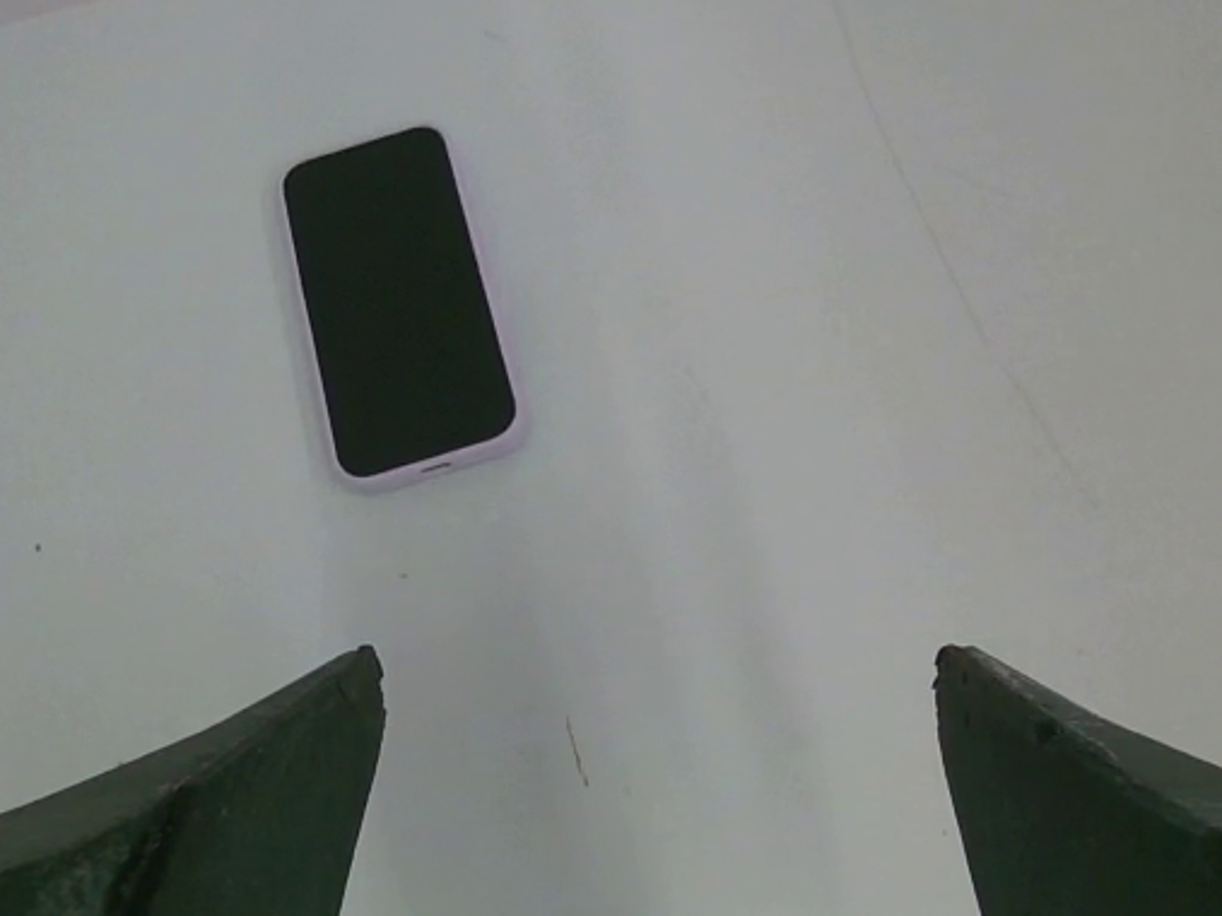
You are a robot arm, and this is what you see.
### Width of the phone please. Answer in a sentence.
The phone is roughly 2.8in across.

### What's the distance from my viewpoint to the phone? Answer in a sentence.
Relative to the camera, the phone sits at a depth of 14.2in.

